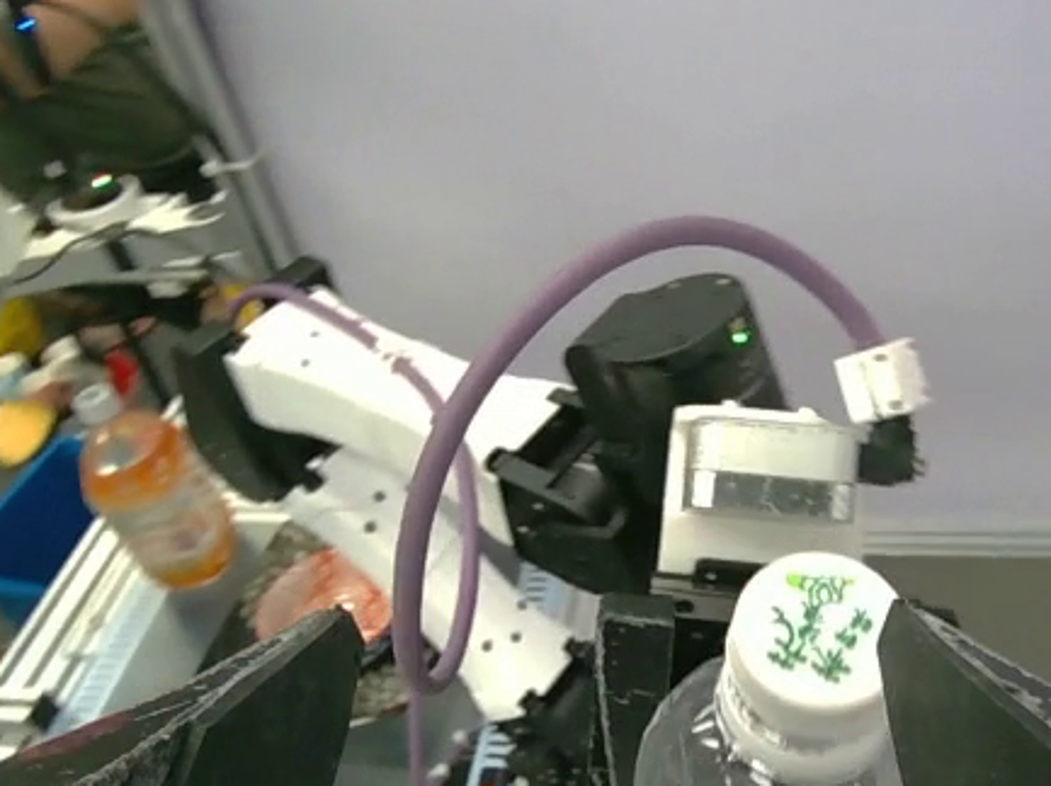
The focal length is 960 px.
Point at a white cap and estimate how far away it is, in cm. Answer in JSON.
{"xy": [802, 704], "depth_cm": 15.3}
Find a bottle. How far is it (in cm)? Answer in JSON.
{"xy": [149, 486], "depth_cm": 79.5}
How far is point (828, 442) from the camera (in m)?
0.23
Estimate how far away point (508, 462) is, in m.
0.41
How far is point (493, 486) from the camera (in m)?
0.41
